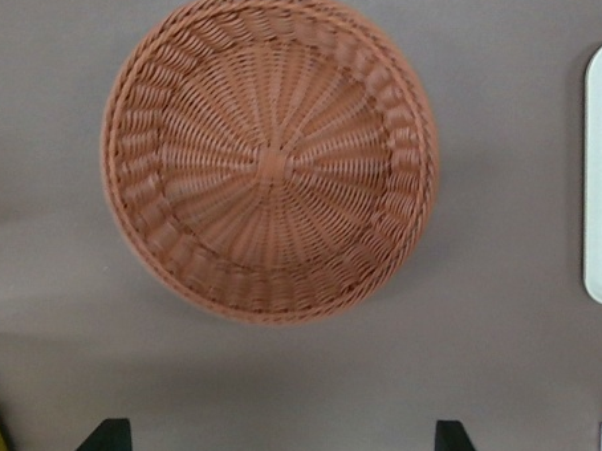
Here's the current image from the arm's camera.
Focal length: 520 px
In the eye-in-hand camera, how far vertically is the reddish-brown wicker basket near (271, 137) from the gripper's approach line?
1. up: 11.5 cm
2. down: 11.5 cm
1
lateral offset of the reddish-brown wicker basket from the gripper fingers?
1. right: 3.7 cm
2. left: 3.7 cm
2
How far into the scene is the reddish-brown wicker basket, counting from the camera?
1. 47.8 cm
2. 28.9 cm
1
